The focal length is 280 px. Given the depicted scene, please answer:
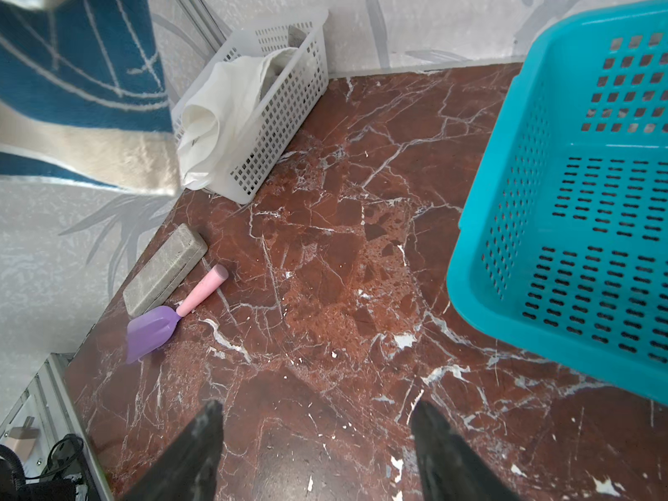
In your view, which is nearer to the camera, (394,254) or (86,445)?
(394,254)

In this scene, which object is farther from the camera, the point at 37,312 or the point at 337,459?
the point at 37,312

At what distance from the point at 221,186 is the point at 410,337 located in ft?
1.08

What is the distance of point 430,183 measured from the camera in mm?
360

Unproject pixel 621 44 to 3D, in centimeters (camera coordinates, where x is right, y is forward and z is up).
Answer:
(22.6, 24.2, 15.3)

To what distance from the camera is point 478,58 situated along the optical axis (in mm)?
439

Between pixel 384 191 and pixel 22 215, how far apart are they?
0.63 metres

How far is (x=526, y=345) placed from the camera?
16.8 centimetres

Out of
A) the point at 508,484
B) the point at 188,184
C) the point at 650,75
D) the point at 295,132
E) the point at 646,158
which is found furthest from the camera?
the point at 295,132

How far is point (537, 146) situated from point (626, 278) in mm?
124

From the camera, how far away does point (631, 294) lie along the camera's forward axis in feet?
0.79

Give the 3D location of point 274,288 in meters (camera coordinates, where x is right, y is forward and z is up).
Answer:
(-0.084, 0.386, -0.050)

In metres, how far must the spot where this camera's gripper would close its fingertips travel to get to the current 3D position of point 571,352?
0.15

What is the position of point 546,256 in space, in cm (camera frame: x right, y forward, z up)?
(19.4, 27.5, -0.6)

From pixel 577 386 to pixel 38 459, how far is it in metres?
0.73

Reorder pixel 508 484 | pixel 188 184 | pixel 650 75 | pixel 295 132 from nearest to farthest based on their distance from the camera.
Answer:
pixel 508 484 < pixel 650 75 < pixel 188 184 < pixel 295 132

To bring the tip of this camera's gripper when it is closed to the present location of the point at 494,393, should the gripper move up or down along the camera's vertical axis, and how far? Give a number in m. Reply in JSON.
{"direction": "down", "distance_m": 0.062}

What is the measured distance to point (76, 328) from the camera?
575mm

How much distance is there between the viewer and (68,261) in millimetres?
536

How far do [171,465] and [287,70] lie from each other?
459mm

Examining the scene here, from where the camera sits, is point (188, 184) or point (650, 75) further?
point (188, 184)

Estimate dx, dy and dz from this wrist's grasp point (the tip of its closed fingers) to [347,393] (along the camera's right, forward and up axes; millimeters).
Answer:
(21, 198, -86)

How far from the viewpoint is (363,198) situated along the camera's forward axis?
39.2 cm

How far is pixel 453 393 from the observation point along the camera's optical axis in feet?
0.85

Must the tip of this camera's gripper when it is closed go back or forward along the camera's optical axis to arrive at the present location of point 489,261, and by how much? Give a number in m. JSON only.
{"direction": "forward", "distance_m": 0.129}

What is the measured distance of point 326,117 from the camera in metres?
0.50

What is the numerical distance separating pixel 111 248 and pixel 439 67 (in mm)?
716
